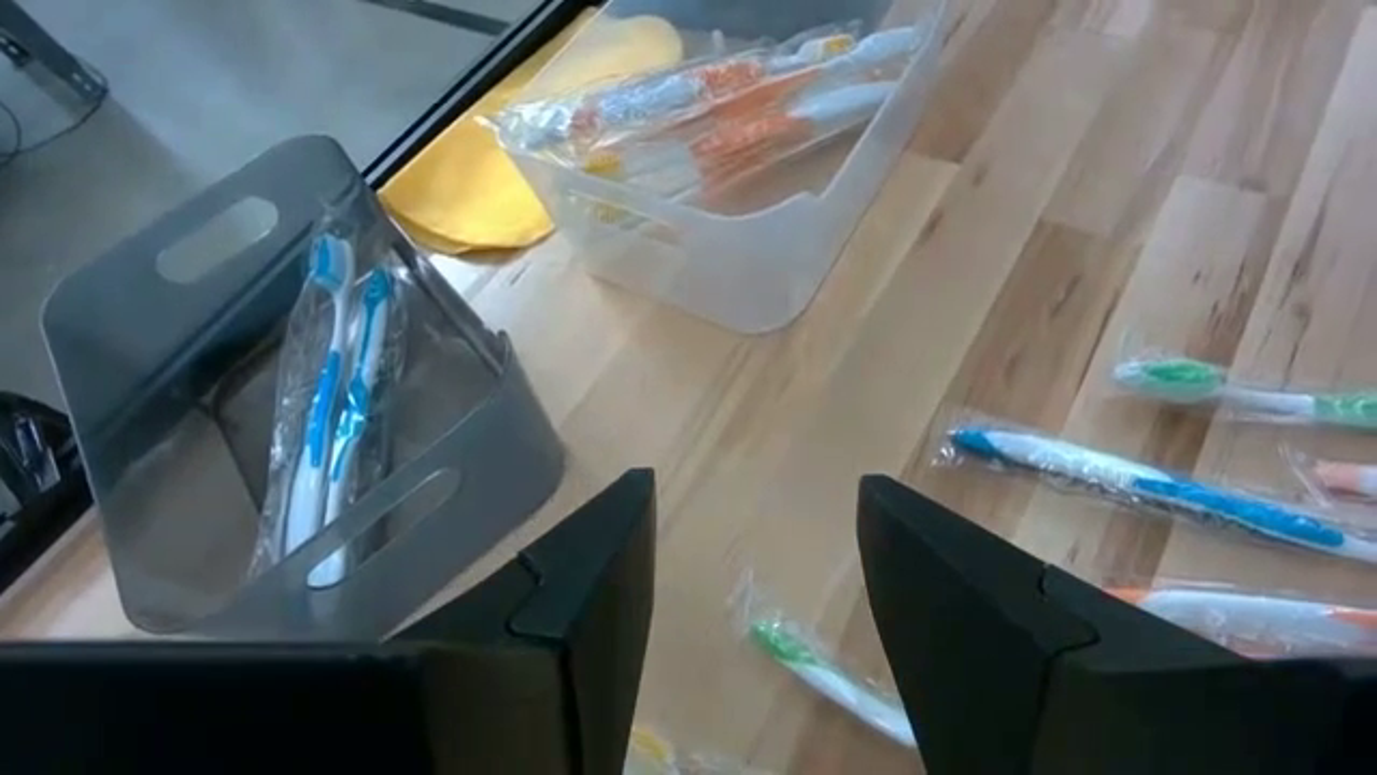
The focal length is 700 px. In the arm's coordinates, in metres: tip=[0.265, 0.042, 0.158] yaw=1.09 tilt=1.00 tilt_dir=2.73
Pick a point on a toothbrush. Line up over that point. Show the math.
Toothbrush: pixel (1184, 379)
Spot straight below the gripper: (777, 724)
Offset right in the image ~ 0.157 m
Offset up in the image ~ 0.104 m
Image right, in the arm's axes = (cos(yaw), sin(yaw)) = (cos(1.09), sin(1.09)) = (0.462, 0.887)
Image up, in the arm's axes = (-sin(yaw), cos(yaw)) = (-0.887, 0.462)
Move = offset right * image right + offset up * image up = 0.157 * (0.462, 0.887) + 0.104 * (-0.887, 0.462) = (-0.020, 0.187) m
Target = tip + move = (0.265, 0.042) + (-0.020, 0.187) = (0.245, 0.229) m
Distance to move = sqrt((-0.020)**2 + 0.187**2) = 0.188 m
Lined up before the move (within 0.02 m)? 0.188 >= 0.02, so no
